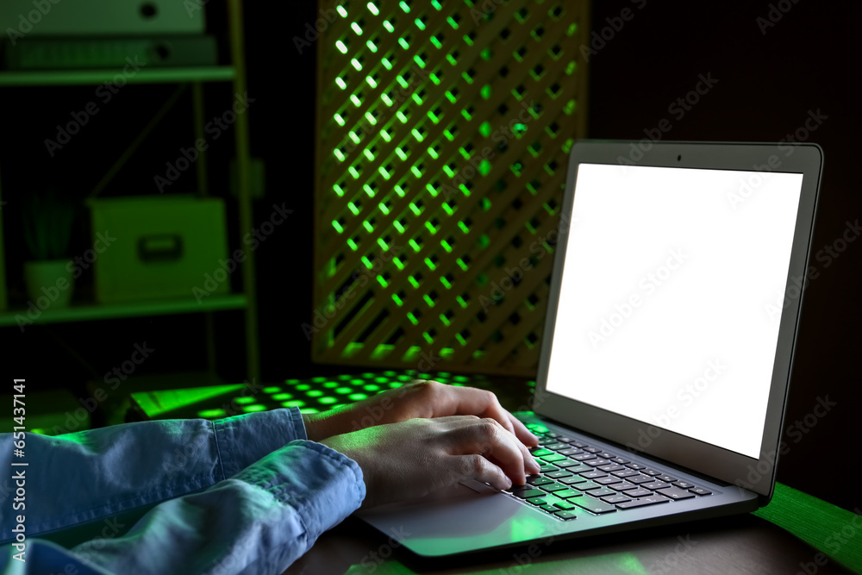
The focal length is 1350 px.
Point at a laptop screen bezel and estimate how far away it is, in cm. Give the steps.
Location: (786, 329)
Endpoints: (672, 461), (711, 143)
Size in pixels = √((711 - 672)² + (461 - 143)²) = 320 px
Real size ≈ 23.9 cm
Distance from the camera = focal length · real size / size in pixels = 1350 · 23.9 / 320 = 100.8 cm
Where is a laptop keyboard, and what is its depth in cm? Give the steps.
Location: (594, 479)
Endpoints: (508, 490), (711, 493)
Size in pixels = √((711 - 508)² + (493 - 490)²) = 203 px
Real size ≈ 14.5 cm
Distance from the camera = focal length · real size / size in pixels = 1350 · 14.5 / 203 = 96.4 cm
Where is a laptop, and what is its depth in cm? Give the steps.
Location: (651, 346)
Endpoints: (527, 543), (782, 143)
Size in pixels = √((782 - 527)² + (543 - 143)²) = 474 px
Real size ≈ 35.7 cm
Distance from the camera = focal length · real size / size in pixels = 1350 · 35.7 / 474 = 101.7 cm
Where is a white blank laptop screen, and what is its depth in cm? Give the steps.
Location: (674, 296)
Endpoints: (664, 428), (684, 169)
Size in pixels = √((684 - 664)² + (428 - 169)²) = 260 px
Real size ≈ 20.1 cm
Distance from the camera = focal length · real size / size in pixels = 1350 · 20.1 / 260 = 104.4 cm
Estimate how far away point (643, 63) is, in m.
1.573
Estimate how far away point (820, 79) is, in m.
1.265
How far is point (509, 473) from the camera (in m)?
0.954
